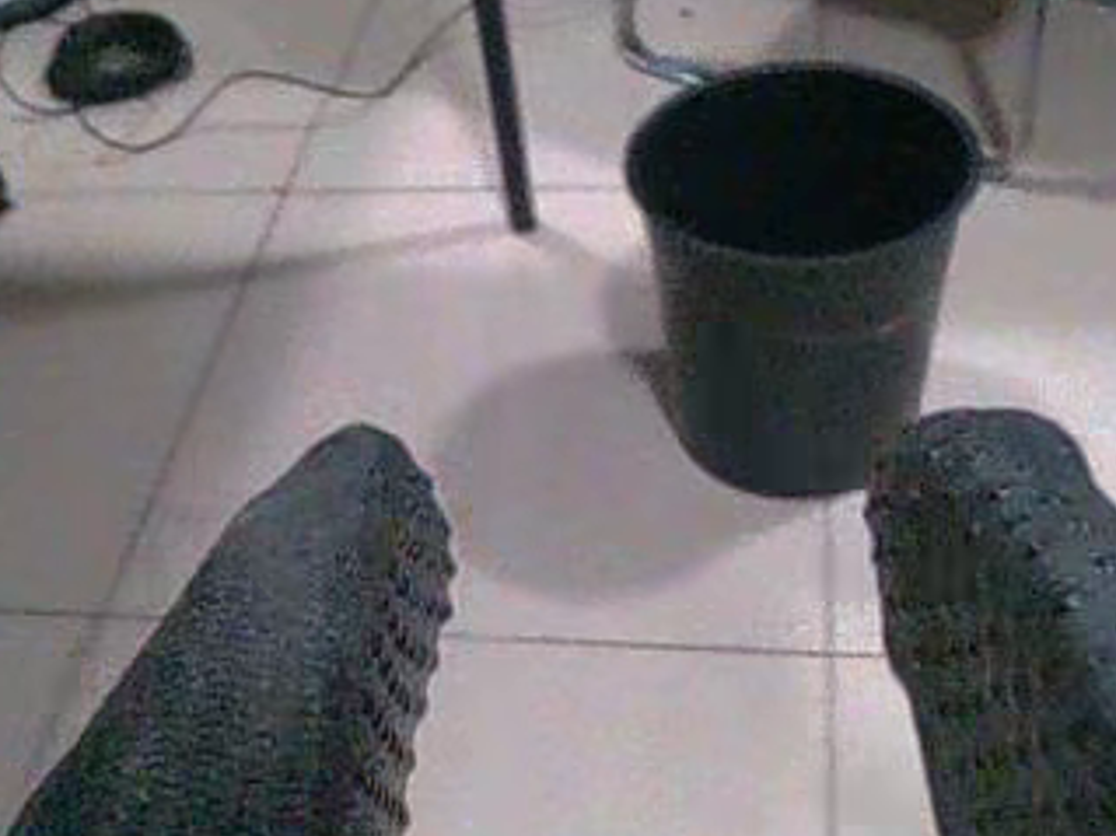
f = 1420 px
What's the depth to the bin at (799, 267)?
The camera is 86.9 cm from the bin at (799, 267).

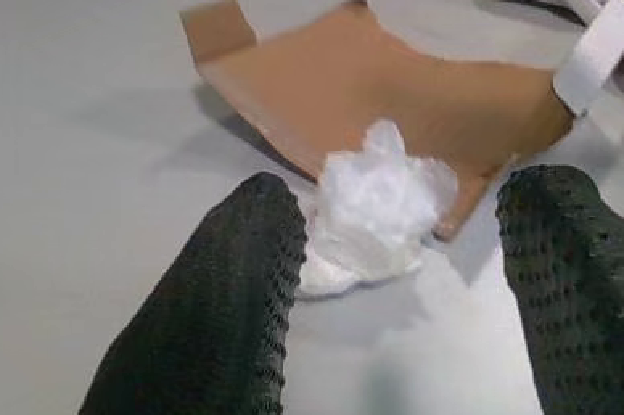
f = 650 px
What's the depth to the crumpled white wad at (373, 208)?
The camera is 24.9 cm from the crumpled white wad at (373, 208).

